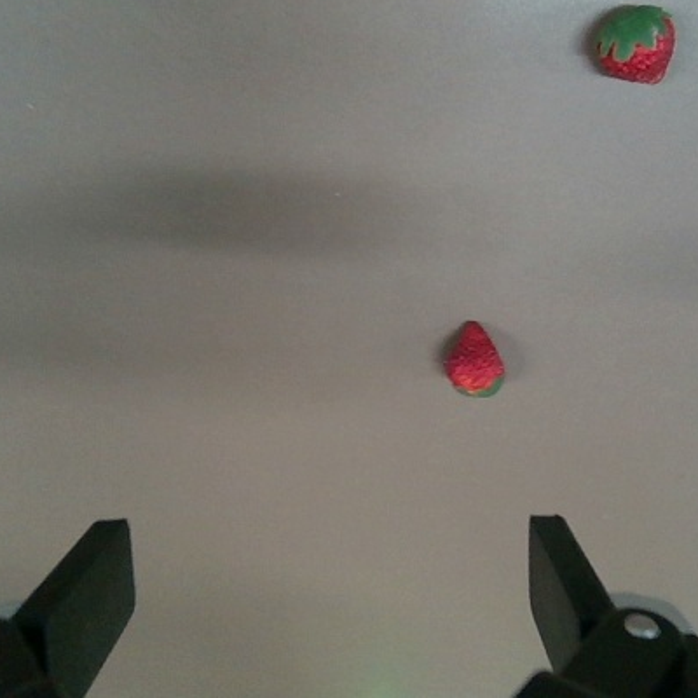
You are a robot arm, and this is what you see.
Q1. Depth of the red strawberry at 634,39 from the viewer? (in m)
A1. Estimated at 0.274 metres.

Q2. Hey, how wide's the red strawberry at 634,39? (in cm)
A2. Best guess: 3.1 centimetres.

